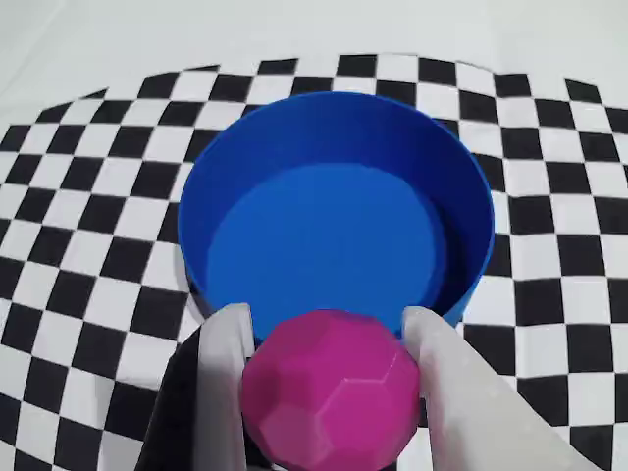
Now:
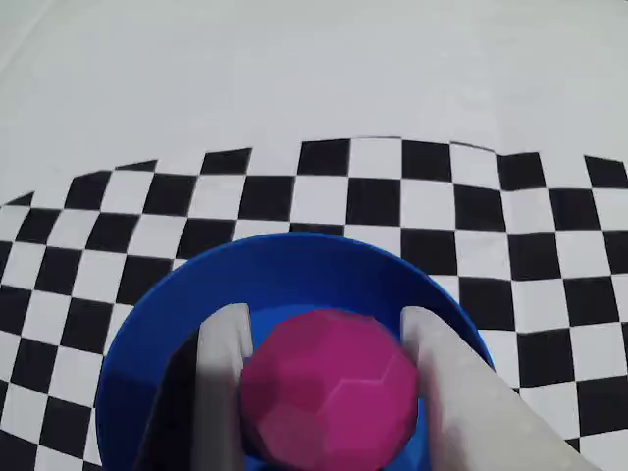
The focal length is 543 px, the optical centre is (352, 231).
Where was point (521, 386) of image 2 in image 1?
[511, 233]
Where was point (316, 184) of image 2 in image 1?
[350, 83]
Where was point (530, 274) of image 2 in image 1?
[518, 155]
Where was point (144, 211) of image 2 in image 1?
[209, 99]
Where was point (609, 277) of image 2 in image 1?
[583, 164]
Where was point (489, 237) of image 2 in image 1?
[485, 127]
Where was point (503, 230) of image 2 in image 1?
[497, 123]
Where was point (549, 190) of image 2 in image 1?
[535, 100]
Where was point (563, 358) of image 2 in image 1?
[545, 216]
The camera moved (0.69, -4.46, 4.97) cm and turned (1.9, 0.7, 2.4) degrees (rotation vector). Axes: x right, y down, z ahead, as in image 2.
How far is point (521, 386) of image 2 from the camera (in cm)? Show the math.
In image 1: (511, 233)
Lens distortion: too large to triangulate
Estimated depth ≈ 16.0 cm
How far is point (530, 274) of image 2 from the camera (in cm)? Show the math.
In image 1: (518, 155)
Lens distortion: too large to triangulate
Estimated depth ≈ 18.3 cm
